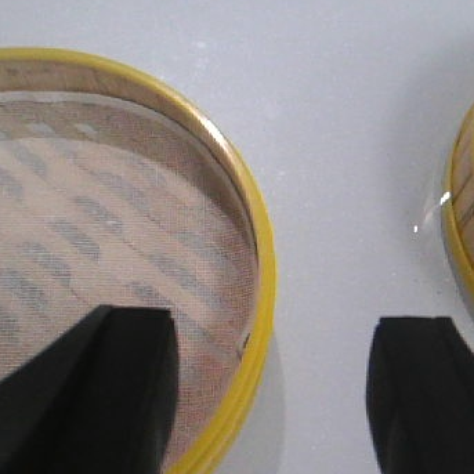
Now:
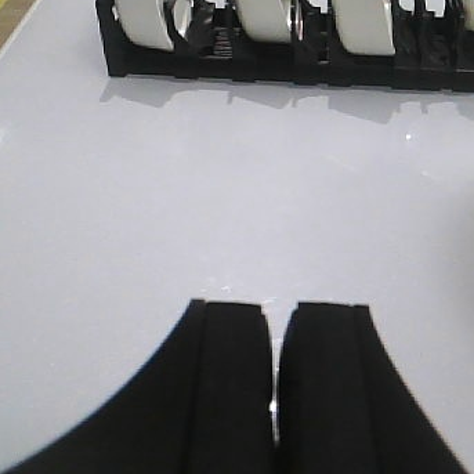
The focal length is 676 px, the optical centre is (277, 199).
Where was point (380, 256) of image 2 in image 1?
[252, 134]
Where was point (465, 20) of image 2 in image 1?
out of view
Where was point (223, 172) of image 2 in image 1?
[35, 12]
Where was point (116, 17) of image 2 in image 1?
out of view
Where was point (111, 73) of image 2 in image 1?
out of view
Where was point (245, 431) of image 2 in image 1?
on the gripper
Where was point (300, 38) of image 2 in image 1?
out of view
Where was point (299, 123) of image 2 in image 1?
out of view
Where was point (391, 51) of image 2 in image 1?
out of view
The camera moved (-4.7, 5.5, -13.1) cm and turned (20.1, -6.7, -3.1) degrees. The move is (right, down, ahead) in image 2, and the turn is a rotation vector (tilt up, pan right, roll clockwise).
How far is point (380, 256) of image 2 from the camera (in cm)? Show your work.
Same point in image 1: (252, 134)
Lens distortion: small
Corrected for the turn = (252, 134) rotated by (-20.1, 6.7, 3.1) degrees = (329, 376)
Disparity in y = 376 − 256 = 120 px
Pixels from centre = 376 − 199 = 177 px
Depth = (focal length × move down − pixels from centre × move ahead) ÷ disparity = (676 × 5.5 − 177 × (-13.1)) ÷ 120 = (3718 − (-2318.7)) ÷ 120 = 6036.7 ÷ 120 = 50.3 cm
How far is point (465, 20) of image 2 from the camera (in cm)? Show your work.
Same point in image 1: out of view, so can't triangulate
Depth ≈ 63.1 cm
